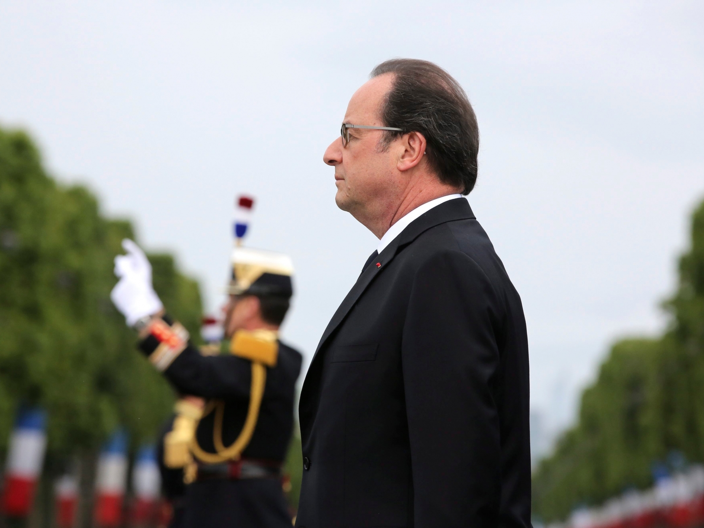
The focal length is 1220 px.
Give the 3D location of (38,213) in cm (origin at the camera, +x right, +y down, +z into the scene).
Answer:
(-768, -124, 3000)

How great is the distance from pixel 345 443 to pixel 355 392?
14 cm

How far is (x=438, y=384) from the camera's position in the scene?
3.09m

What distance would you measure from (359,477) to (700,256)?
3398cm

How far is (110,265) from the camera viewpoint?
35.2m

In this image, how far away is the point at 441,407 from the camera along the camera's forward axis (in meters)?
3.07

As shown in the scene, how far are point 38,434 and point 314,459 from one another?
26.0 meters

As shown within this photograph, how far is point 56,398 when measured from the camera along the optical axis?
100ft

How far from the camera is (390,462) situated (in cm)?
323

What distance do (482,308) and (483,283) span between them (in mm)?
80

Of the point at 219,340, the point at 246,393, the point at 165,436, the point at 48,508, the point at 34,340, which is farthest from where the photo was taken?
the point at 48,508

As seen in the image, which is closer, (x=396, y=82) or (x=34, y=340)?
(x=396, y=82)

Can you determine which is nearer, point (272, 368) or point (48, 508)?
point (272, 368)

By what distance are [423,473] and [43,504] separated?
3802cm

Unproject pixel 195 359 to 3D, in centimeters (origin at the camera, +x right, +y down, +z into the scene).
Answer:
(-77, 47, 602)

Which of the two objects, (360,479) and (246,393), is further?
(246,393)

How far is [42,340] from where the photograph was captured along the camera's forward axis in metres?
29.8

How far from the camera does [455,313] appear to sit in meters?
3.13

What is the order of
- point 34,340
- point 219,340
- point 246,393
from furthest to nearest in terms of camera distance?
1. point 34,340
2. point 219,340
3. point 246,393

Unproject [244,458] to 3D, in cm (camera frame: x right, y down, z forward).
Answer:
(-58, 104, 655)

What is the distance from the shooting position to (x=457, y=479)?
9.88 ft

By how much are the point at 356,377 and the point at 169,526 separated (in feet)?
13.1

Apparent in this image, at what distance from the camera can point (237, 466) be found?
6.51 metres
